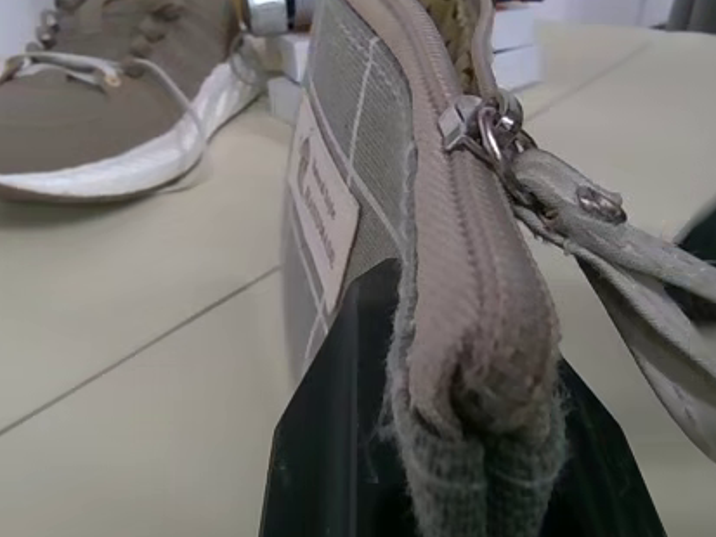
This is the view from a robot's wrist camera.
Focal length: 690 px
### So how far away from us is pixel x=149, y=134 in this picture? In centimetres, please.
35.5 centimetres

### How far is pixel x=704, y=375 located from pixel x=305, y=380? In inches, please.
1.8 inches

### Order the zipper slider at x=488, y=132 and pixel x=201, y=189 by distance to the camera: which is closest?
the zipper slider at x=488, y=132

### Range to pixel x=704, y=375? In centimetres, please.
7.9 centimetres

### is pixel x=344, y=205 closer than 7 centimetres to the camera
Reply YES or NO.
NO

